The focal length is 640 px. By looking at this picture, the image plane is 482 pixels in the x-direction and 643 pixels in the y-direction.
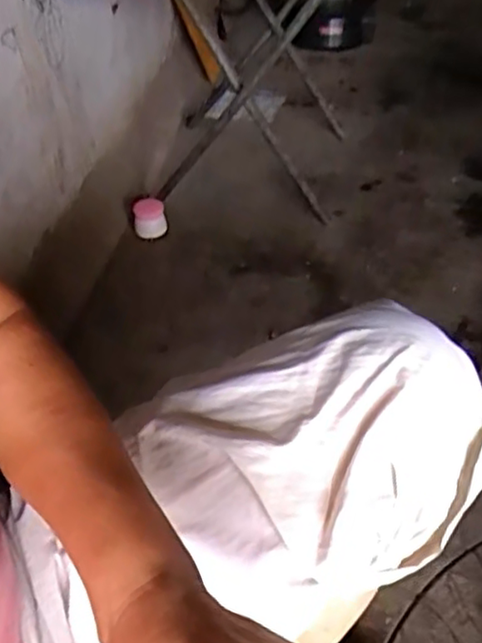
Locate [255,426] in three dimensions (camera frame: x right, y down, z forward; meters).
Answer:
(0.008, 0.065, 0.395)

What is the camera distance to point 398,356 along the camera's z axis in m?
0.39

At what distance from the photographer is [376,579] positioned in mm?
436

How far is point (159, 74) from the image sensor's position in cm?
161.0

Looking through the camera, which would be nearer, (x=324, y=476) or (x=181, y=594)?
(x=181, y=594)

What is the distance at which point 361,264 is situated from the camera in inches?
45.82

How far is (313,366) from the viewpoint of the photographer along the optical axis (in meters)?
0.40

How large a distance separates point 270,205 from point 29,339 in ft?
3.20

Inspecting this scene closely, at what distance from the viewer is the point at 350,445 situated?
384 mm

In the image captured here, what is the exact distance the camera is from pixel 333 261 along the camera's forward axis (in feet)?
3.85

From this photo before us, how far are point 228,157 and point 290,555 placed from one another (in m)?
1.09

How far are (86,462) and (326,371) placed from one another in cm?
16.5

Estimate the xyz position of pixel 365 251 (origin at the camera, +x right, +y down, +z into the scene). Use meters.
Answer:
(0.221, -0.126, 1.160)

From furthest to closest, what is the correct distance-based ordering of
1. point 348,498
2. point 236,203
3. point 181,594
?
1. point 236,203
2. point 348,498
3. point 181,594

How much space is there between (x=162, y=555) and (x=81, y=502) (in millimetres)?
45

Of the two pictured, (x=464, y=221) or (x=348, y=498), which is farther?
(x=464, y=221)

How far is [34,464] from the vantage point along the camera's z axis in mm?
312

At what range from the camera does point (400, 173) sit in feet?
4.33

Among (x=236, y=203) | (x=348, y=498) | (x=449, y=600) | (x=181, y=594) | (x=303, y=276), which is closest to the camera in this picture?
(x=181, y=594)

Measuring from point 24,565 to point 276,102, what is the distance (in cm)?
140.3

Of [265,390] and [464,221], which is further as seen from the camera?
[464,221]

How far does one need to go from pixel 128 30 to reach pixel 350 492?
135.9cm

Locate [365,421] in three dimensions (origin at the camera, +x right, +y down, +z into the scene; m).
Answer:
(0.073, 0.059, 0.383)
